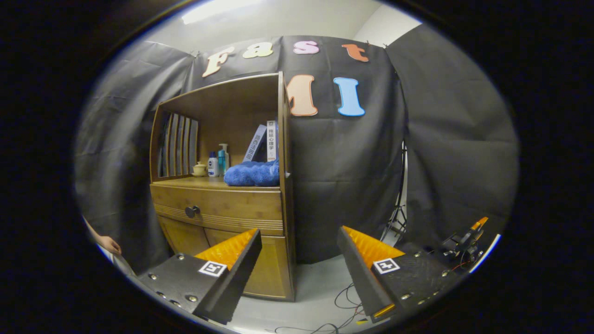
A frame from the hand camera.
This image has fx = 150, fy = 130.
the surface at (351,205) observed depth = 836 mm
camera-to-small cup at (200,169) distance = 663 mm
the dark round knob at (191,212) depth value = 351 mm
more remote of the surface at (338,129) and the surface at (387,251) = The surface at (338,129)
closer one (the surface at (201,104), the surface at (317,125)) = The surface at (201,104)
